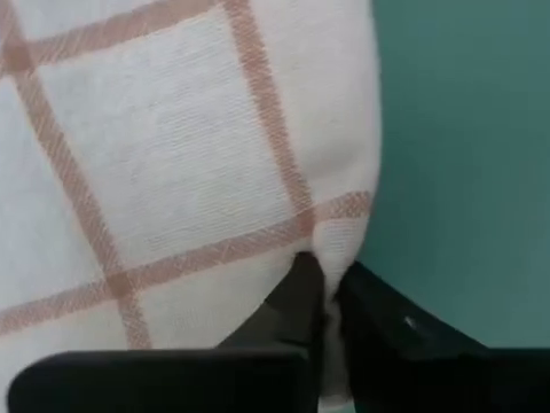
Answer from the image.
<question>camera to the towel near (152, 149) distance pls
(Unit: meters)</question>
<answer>around 0.107m</answer>
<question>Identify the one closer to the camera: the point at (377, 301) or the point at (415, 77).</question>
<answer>the point at (377, 301)</answer>
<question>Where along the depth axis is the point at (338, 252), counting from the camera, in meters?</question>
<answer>around 0.101m</answer>
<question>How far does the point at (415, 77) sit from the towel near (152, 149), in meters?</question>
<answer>around 0.078m</answer>
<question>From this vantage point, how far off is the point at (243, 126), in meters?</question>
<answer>around 0.106m</answer>
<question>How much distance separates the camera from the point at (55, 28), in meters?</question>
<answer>around 0.106m</answer>
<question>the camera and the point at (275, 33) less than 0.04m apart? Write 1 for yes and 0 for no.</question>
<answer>0</answer>
